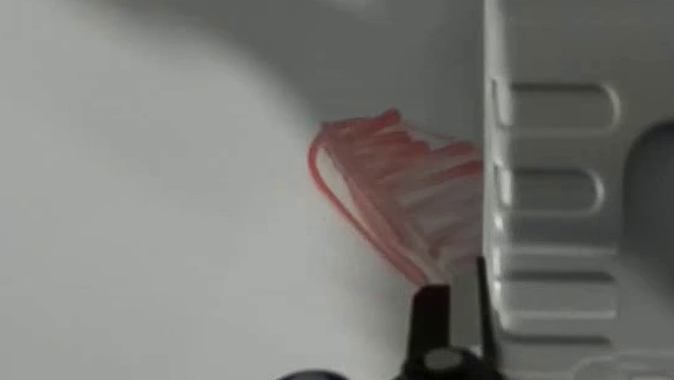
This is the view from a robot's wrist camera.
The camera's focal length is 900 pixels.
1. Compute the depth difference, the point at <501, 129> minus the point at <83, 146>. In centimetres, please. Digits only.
-7.4
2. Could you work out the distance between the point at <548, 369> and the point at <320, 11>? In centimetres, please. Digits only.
8.6
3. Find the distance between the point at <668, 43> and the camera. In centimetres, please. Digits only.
12.7
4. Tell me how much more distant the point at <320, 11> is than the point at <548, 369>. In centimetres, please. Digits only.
4.5
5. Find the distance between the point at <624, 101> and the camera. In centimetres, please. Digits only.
12.8
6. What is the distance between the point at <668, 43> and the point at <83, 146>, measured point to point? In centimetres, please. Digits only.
13.0
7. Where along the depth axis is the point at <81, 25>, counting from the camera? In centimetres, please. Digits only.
19.1
